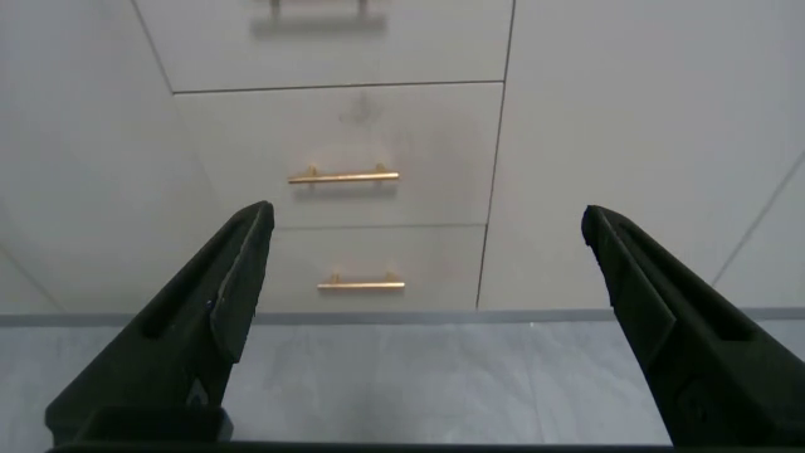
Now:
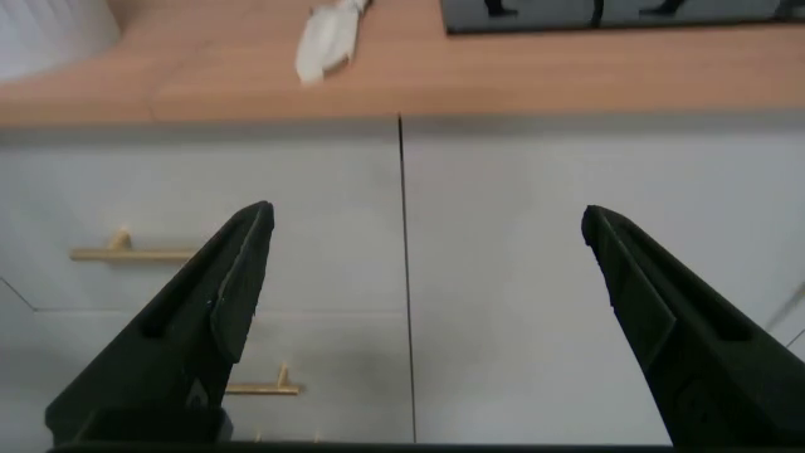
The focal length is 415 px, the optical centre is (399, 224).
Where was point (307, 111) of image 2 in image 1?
out of view
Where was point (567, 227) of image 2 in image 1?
[630, 54]
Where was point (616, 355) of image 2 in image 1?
[655, 209]
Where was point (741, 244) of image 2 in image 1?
[761, 74]
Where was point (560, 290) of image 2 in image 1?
[617, 126]
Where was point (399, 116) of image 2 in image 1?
out of view
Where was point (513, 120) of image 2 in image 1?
out of view
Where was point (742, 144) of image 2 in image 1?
out of view
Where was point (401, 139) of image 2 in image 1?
out of view
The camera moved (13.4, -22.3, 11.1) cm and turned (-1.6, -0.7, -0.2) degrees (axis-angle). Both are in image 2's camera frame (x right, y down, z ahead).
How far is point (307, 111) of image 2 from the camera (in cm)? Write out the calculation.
Same point in image 1: out of view, so can't triangulate
Depth by eye ≈ 28.7 cm
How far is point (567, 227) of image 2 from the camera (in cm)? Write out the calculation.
Same point in image 1: (630, 54)
Lens distortion: small
With the camera's turn undone = (630, 54) rotated by (1.6, 0.7, 0.2) degrees = (640, 40)
Parallax in y = 40 - 227 = -187 px
Pixels from centre = 40 - 224 = -184 px
Depth = (focal length * move down - pixels from centre * move ahead) / parallax = (415 * (-22.3) - (-184) * 11.1) / (-187) = (-9254.5 - (-2042.4)) / (-187) = -7212.1 / (-187) = 38.6 cm
